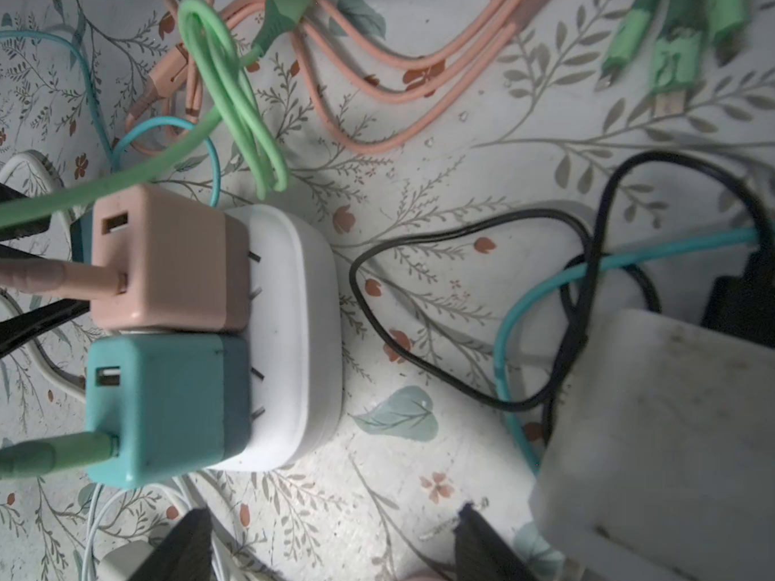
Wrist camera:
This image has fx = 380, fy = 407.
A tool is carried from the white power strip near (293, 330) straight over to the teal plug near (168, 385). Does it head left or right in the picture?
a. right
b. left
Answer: b.
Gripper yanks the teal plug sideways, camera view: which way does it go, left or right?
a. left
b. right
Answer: b.
